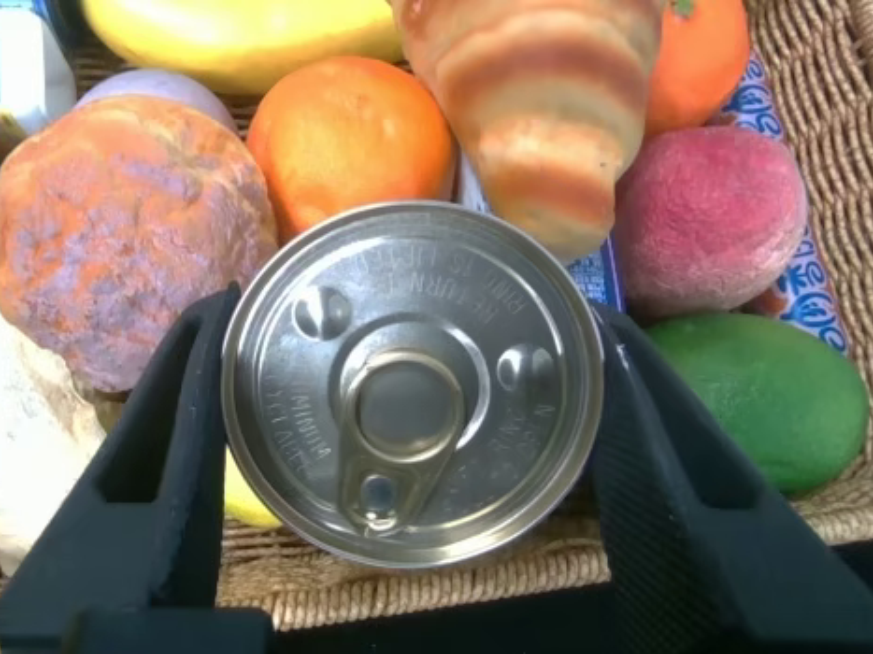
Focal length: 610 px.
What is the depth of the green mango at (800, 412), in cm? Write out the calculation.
Physical span ≈ 5.9 cm
Edge pixels: (720, 315), (846, 468)
Apparent span = √((846 − 720)² + (468 − 315)²) = 198 px
Depth = focal length × physical span ÷ apparent span = 610 × 5.9 ÷ 198 = 18.2 cm
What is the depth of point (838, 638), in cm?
6.5
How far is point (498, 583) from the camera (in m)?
0.160
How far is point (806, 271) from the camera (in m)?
0.233
